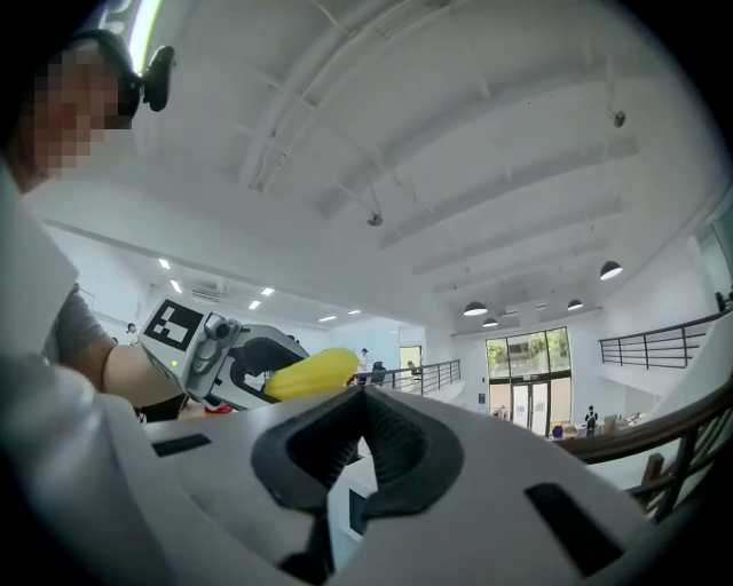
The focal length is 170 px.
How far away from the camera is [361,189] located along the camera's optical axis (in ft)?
7.33

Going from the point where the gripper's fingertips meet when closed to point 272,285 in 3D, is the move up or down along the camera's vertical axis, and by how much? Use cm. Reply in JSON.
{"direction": "up", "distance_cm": 22.9}

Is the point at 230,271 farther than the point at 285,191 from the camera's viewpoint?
No

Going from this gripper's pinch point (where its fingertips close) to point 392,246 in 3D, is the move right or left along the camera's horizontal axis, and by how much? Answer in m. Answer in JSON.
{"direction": "right", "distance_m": 0.606}

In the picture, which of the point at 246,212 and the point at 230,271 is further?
the point at 246,212

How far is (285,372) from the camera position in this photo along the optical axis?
0.18 metres

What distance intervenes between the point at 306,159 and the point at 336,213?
966mm

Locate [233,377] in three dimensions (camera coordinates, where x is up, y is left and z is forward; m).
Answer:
(-0.084, 0.142, 0.149)

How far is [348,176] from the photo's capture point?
2.20m

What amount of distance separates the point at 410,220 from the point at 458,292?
3.45 m

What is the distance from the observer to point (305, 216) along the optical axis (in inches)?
101.58

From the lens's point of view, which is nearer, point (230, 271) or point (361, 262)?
point (230, 271)

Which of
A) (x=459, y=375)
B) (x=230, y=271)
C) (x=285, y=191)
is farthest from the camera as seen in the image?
(x=459, y=375)

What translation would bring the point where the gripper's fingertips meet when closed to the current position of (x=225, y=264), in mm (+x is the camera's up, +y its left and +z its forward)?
(448, 1628, 1555)

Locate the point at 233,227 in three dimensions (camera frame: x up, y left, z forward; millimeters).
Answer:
(899, 1663, 1759)

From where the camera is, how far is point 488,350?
5885mm

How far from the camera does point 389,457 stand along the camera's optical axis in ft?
0.23

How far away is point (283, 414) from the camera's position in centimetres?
6.3

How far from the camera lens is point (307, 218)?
2611mm

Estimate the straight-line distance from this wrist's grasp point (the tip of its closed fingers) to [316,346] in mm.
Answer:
6764

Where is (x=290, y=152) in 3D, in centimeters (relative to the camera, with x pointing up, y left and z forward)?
(162.5, 84.1, 149.1)

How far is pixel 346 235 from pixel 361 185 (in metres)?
1.10

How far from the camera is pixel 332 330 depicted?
646.6 cm

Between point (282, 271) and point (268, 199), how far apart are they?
1.13 meters

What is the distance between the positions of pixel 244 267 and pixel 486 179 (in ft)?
12.29

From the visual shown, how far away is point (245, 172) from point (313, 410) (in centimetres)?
278.4

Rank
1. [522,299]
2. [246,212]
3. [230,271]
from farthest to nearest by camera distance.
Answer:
1. [522,299]
2. [246,212]
3. [230,271]
